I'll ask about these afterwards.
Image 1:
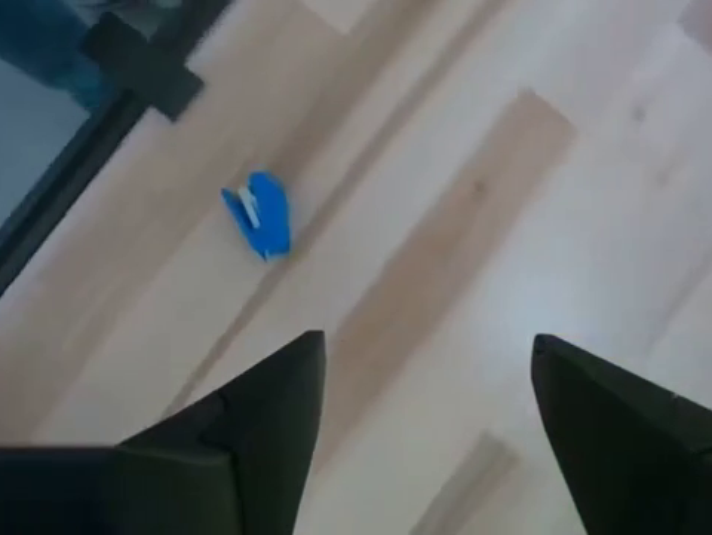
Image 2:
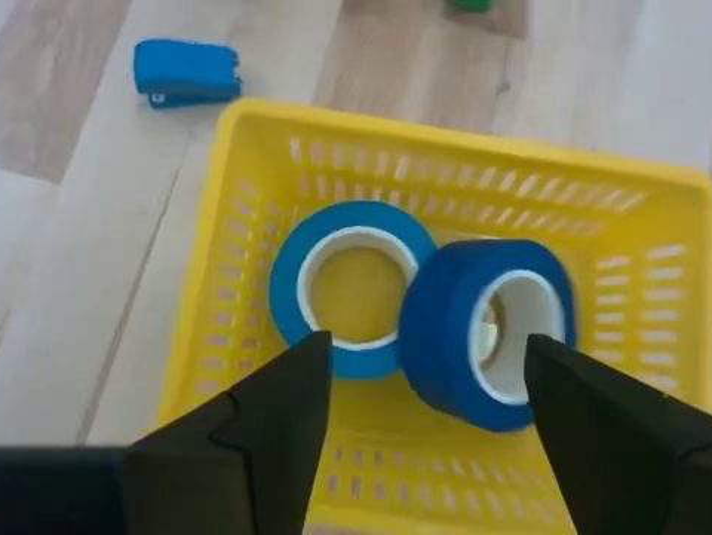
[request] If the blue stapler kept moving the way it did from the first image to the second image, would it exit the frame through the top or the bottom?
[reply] the top
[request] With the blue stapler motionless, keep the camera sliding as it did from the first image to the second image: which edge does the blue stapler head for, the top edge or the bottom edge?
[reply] the top edge
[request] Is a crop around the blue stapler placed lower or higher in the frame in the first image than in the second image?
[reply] lower
